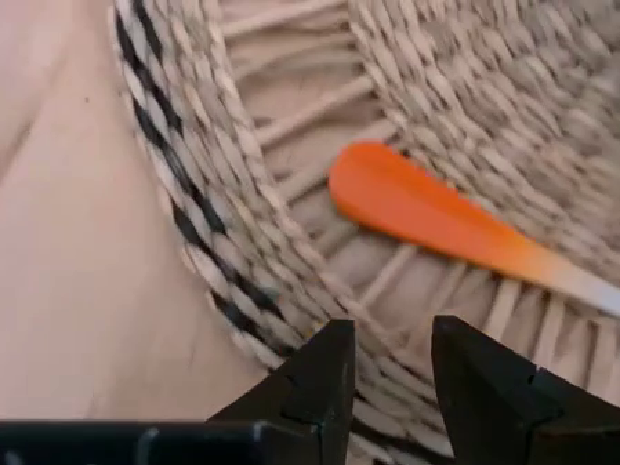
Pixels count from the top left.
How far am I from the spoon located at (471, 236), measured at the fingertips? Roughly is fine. 30 mm.
